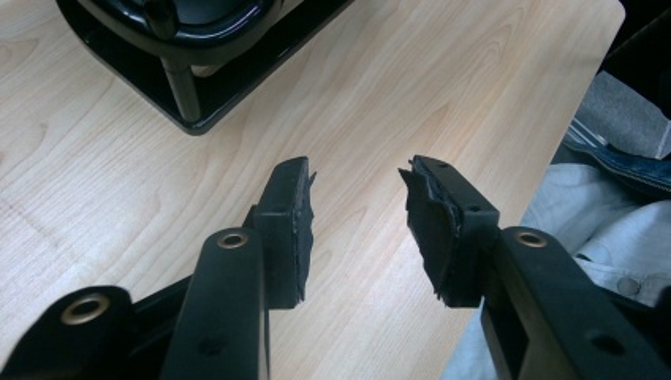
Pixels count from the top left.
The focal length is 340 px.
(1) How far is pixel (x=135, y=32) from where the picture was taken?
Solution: 17.7 cm
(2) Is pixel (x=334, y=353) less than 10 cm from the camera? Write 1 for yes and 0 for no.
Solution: 0
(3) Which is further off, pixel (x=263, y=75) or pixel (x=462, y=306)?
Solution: pixel (x=263, y=75)
